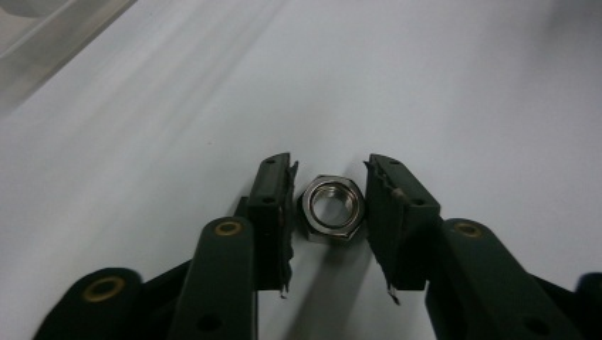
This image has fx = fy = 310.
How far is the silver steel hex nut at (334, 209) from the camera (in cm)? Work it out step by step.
True span ~ 1.9 cm
Edges: (301, 209), (364, 209)
Apparent span = 364 - 301 = 63 px
Distance from the camera = focal length * true span / apparent span = 310 * 1.9 / 63 = 9.3 cm
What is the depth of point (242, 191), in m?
0.113
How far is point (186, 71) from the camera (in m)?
0.133
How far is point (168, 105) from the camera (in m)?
0.126
